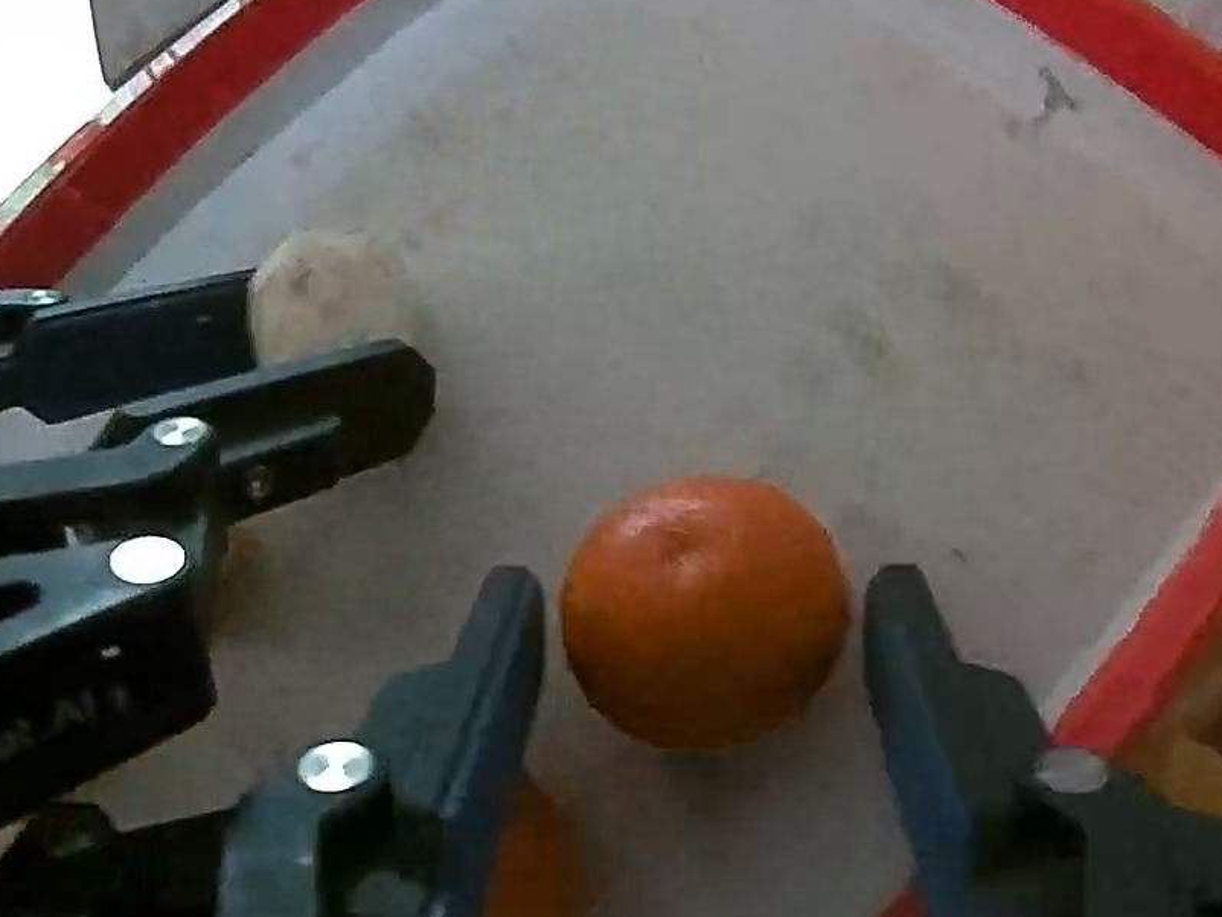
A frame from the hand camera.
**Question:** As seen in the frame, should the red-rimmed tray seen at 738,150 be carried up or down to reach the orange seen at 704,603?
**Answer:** down

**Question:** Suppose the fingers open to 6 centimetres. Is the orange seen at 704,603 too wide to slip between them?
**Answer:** nope

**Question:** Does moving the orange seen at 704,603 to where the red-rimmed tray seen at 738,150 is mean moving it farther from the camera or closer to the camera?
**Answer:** farther

